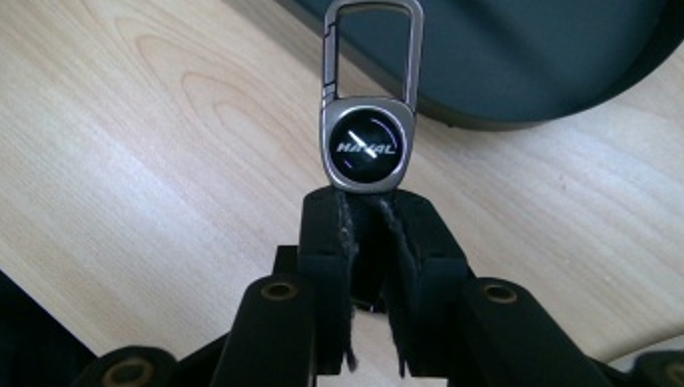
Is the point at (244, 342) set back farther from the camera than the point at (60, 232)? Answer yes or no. No.
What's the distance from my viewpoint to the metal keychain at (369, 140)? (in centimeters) 7.8 centimetres.
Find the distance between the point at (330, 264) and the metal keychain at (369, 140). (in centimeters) 2.3 centimetres.
